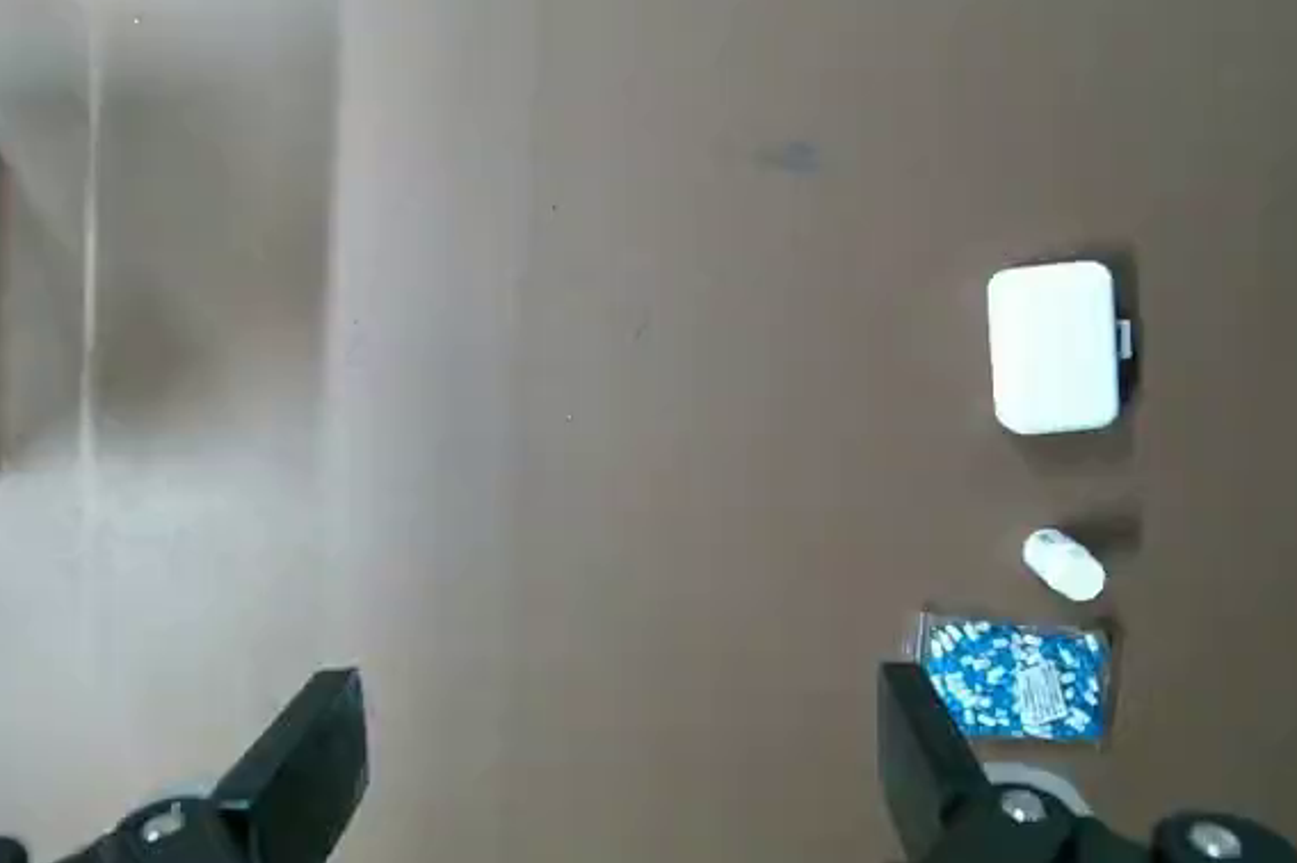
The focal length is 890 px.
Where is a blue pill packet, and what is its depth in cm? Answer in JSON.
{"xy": [1017, 681], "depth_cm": 61.3}
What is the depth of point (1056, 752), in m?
0.630
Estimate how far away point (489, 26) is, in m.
0.577
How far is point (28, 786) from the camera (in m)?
0.639
